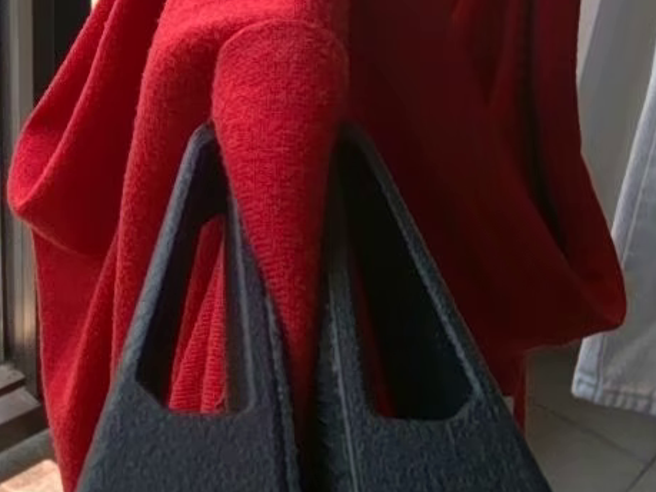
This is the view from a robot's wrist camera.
For this image, determine the depth of the spot at pixel x=438, y=35. Reply in plain English.

In camera coordinates, the spot at pixel x=438, y=35 has a depth of 5.8 inches.

Is the spot at pixel x=6, y=130 less than 10 inches out from the lens? (Y/N)

N

From this vantage point, how far off is the spot at pixel x=410, y=55? Reply in plain English.

The spot at pixel x=410, y=55 lies at roughly 5.8 inches from the camera.

Is the spot at pixel x=616, y=389 more in the foreground than the spot at pixel x=435, y=130? (Y/N)

N

What distance is the spot at pixel x=632, y=439 from the camera at? Reply in plain English.

The picture puts the spot at pixel x=632, y=439 at a depth of 56.8 inches.

Could you estimate how far the spot at pixel x=29, y=419 is from the camera? Reply in plain English.

Seen from the camera, the spot at pixel x=29, y=419 lies at a depth of 32.7 inches.

